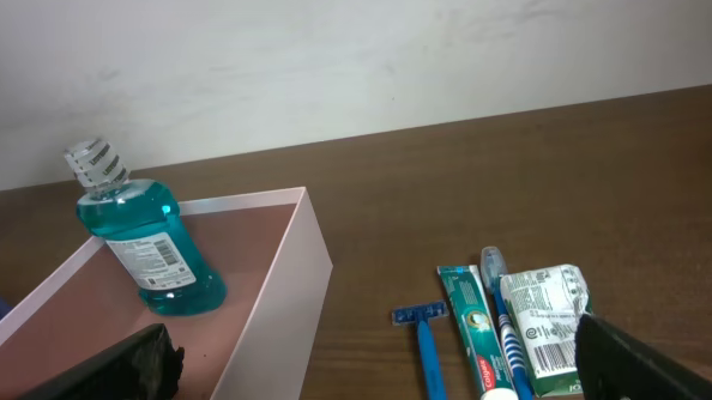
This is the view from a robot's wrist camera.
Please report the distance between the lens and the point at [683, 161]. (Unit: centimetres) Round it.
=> 40
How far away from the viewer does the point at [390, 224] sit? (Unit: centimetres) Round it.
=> 42
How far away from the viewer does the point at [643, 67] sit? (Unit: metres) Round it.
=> 0.52
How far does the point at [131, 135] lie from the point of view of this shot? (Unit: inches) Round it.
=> 28
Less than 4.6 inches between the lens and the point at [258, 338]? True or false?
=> False.
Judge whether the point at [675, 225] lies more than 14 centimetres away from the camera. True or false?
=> True.
